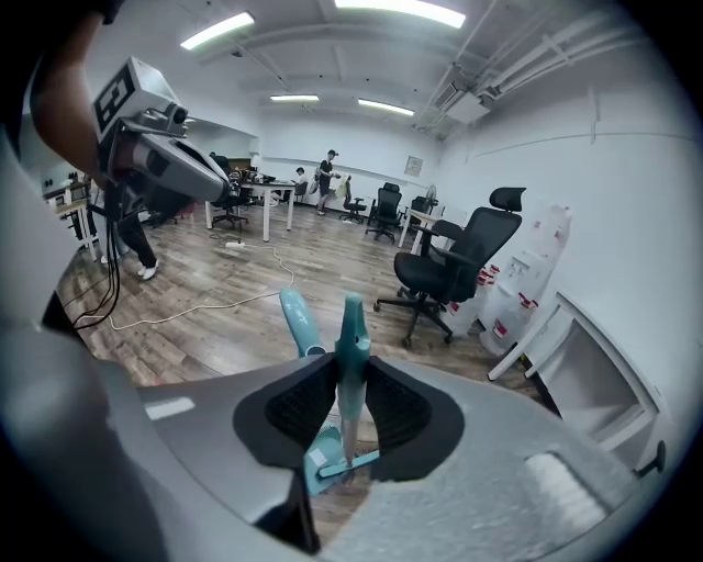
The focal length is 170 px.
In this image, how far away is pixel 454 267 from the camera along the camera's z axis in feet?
2.734

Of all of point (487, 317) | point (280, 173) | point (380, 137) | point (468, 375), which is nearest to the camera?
point (468, 375)

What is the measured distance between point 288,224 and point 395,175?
11.298 ft

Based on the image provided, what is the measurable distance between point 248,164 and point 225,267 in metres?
5.286

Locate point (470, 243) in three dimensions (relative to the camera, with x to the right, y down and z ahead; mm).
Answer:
(877, -256, 1053)

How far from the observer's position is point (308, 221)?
340.6 centimetres

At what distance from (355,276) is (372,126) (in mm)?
4563

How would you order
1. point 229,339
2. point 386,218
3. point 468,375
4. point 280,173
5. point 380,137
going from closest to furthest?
point 229,339
point 468,375
point 386,218
point 380,137
point 280,173

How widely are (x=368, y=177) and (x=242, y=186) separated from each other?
366.7 centimetres

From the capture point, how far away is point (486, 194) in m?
1.904

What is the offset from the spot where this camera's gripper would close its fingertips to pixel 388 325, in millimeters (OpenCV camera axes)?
(284, 308, 1102)

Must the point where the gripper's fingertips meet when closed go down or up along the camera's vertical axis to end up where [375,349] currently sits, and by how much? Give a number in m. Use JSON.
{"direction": "down", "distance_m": 0.403}

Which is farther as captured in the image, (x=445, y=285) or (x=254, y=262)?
(x=254, y=262)

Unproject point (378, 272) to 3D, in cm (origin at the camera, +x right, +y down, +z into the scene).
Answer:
(31.9, -6.1, 195.1)

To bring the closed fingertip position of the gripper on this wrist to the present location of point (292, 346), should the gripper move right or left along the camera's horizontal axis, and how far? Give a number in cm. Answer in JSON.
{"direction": "left", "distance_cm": 32.9}

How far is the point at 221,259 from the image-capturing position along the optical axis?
1.454 meters

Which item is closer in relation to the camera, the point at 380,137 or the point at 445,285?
the point at 445,285

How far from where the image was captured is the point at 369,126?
360.6cm

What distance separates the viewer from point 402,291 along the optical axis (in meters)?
1.558

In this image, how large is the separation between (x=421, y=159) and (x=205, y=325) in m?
5.500

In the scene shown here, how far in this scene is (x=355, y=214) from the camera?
4.457m

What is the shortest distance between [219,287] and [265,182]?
144.5 cm

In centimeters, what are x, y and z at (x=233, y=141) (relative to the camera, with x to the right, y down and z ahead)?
(-392.2, -454.9, 383.4)

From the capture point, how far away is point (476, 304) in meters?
1.112

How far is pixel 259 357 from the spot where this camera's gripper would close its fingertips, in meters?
0.892

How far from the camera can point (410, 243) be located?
354.6cm

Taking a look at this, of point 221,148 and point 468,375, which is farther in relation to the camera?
point 221,148
